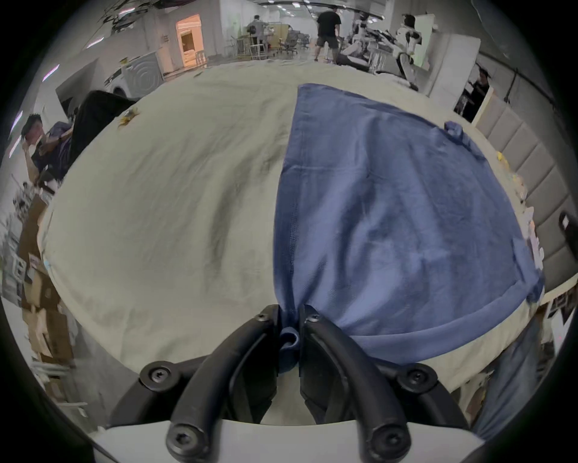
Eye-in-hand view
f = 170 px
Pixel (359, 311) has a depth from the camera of 11.8cm.
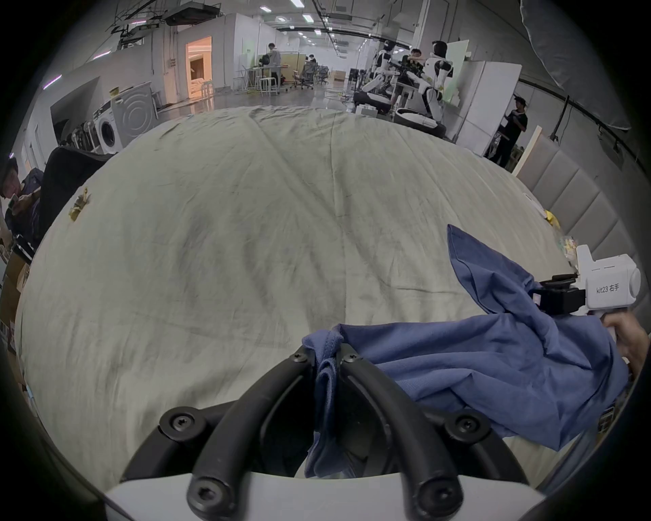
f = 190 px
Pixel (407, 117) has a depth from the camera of 191.7cm.
